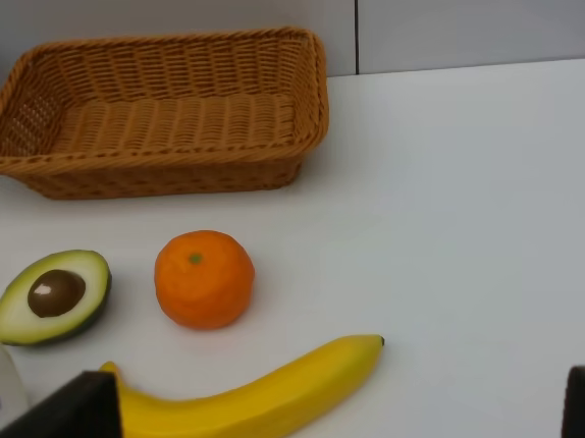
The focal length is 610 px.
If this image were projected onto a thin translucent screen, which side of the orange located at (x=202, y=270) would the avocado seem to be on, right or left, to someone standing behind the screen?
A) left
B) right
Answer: B) right
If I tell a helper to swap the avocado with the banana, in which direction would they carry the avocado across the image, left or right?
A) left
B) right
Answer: B) right
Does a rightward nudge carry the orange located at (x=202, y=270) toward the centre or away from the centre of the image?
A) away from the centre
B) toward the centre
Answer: B) toward the centre
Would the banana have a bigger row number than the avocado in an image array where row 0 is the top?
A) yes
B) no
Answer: A) yes
